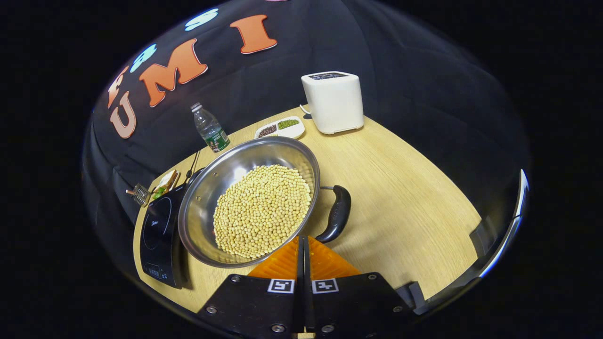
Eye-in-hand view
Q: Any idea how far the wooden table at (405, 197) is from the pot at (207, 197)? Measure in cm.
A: Looks like 35 cm.
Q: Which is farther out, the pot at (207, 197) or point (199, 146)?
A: Point (199, 146) is farther.
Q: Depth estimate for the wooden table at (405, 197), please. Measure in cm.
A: Around 18 cm.
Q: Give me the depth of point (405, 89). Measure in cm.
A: That's 45 cm.
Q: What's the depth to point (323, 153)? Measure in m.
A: It's about 0.31 m away.
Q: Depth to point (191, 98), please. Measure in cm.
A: Roughly 44 cm from the viewpoint.
